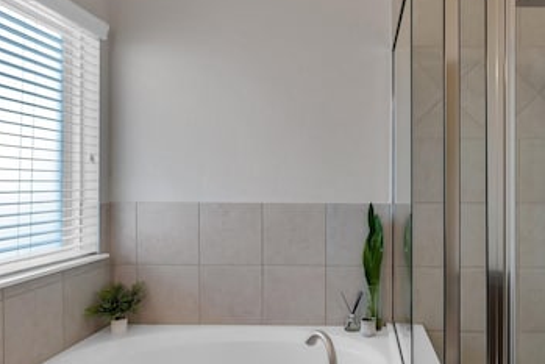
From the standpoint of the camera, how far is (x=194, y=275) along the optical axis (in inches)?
94.9

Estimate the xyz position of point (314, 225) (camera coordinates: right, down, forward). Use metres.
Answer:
(0.20, 0.20, 2.31)

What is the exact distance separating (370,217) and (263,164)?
56cm

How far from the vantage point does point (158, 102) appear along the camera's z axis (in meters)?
2.43

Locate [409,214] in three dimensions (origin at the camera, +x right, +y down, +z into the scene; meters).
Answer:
(0.47, 0.11, 1.65)

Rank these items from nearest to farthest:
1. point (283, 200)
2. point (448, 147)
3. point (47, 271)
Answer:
point (448, 147) < point (47, 271) < point (283, 200)

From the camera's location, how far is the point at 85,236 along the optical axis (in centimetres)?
233

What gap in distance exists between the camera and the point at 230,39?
237cm

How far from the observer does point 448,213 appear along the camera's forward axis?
1381mm

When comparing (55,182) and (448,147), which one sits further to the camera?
(55,182)

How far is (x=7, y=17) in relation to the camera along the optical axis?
1.86 meters

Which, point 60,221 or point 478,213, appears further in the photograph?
point 60,221

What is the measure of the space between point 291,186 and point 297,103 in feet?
1.26

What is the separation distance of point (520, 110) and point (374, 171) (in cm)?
94

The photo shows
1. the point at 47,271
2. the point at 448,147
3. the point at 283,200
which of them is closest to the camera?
the point at 448,147

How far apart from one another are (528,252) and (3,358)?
67.5 inches

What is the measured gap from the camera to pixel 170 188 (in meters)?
2.42

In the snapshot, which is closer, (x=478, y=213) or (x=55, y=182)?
(x=478, y=213)

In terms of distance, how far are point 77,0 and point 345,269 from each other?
1.62m

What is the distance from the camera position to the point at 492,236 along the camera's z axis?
4.55 feet

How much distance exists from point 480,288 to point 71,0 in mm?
1916

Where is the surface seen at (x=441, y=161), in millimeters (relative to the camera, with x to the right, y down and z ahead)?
(492, -59, 1397)

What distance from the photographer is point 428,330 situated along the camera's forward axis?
4.81ft
